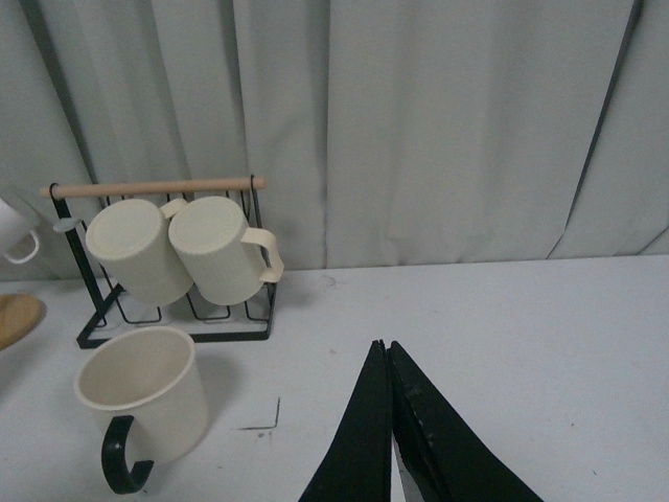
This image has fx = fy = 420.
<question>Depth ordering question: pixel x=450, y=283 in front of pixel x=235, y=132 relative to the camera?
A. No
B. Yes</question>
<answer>A</answer>
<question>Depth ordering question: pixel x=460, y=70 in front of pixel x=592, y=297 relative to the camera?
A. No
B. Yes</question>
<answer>B</answer>
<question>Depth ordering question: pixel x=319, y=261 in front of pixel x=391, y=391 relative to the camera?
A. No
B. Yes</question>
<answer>A</answer>
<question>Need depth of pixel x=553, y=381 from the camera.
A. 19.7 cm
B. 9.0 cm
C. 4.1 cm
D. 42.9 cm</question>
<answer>D</answer>
